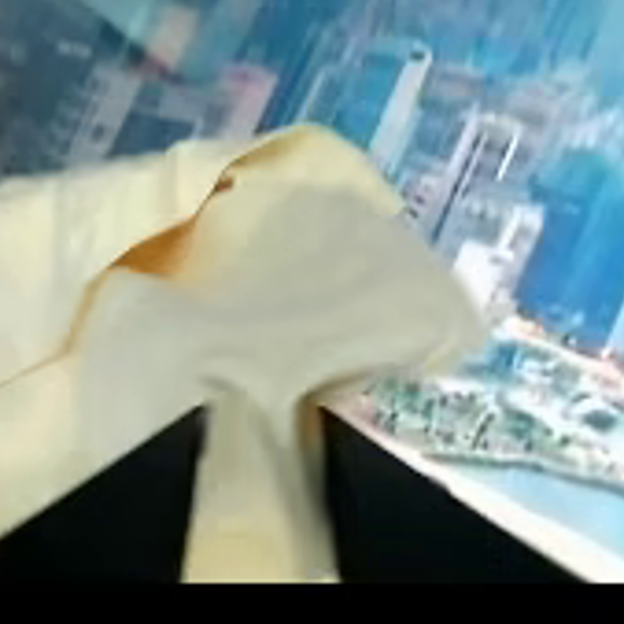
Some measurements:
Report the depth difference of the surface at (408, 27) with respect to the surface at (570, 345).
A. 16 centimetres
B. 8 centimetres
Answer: B
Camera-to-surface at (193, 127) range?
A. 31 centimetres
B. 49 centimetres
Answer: B
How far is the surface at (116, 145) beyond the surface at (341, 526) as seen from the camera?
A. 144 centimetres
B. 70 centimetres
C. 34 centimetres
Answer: C
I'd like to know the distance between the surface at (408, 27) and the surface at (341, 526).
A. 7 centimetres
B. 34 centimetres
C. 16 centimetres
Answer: B
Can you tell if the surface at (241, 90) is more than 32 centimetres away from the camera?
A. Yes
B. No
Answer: A
